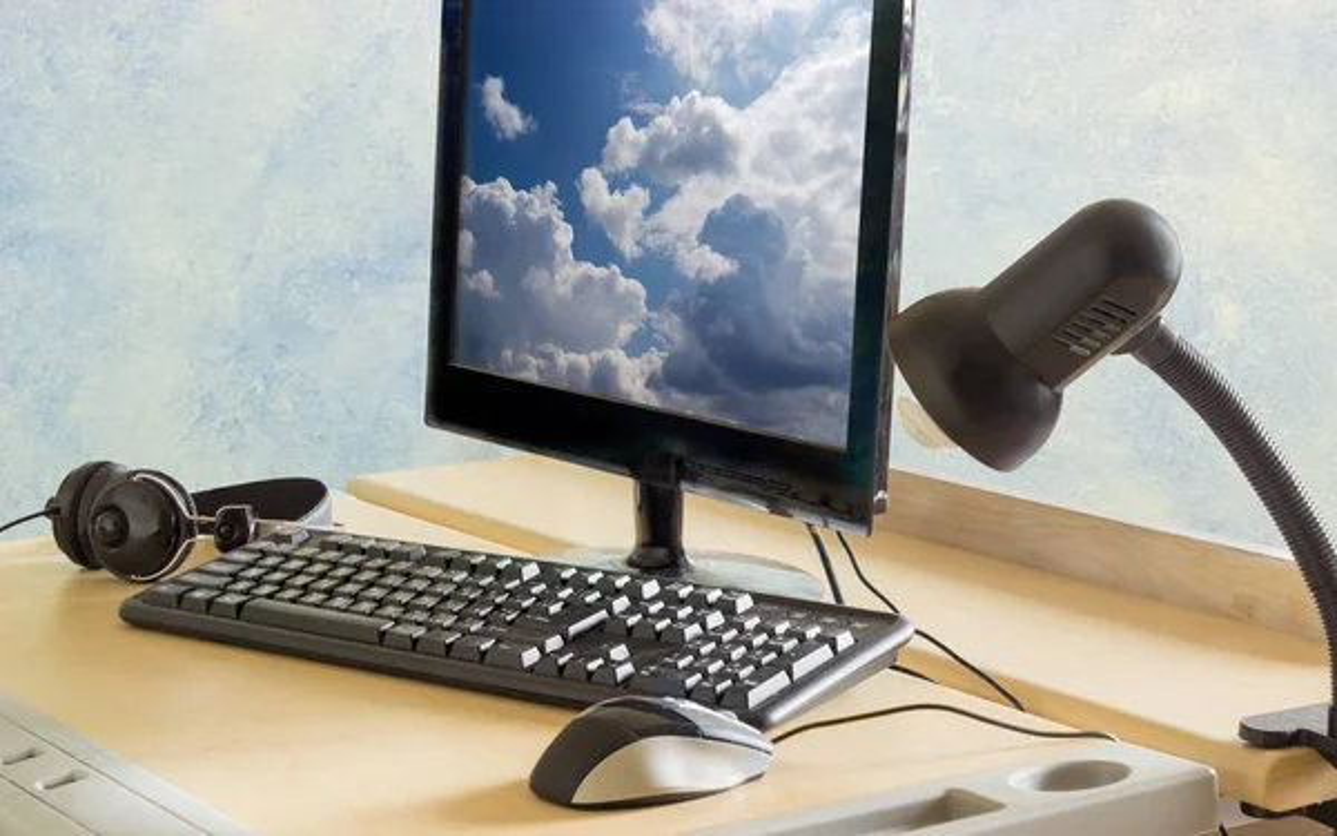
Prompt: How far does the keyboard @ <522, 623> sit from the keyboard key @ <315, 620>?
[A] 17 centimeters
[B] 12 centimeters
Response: B

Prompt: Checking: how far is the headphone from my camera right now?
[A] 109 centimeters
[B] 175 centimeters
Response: B

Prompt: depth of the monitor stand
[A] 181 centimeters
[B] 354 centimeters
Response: A

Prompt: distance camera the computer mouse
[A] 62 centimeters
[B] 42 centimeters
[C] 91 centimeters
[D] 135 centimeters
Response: D

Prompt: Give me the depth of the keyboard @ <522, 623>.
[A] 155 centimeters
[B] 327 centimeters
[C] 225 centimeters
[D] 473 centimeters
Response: A

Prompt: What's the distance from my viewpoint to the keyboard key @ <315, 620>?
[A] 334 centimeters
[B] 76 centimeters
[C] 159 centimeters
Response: C

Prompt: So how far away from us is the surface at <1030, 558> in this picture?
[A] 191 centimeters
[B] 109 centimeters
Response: A

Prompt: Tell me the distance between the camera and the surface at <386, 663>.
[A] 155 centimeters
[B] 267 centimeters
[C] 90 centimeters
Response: A

